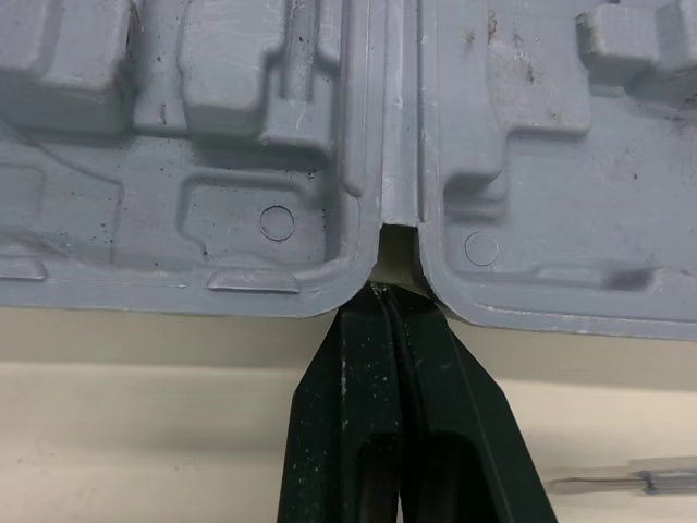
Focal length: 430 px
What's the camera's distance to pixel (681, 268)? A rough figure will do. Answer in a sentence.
Pixel (681, 268) appears at a camera distance of 10 centimeters.
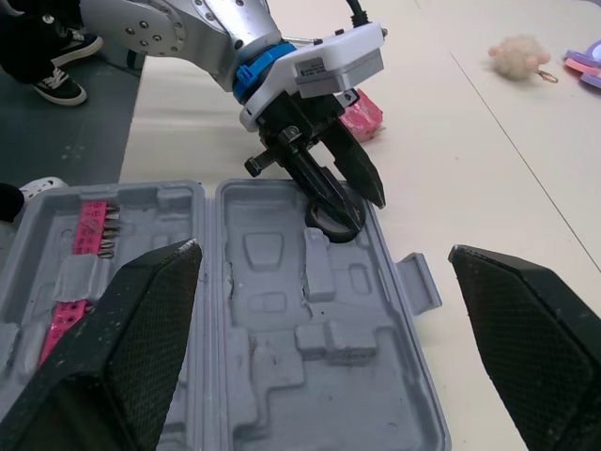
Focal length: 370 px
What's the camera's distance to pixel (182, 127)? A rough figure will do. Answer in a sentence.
Pixel (182, 127) appears at a camera distance of 34 centimeters.
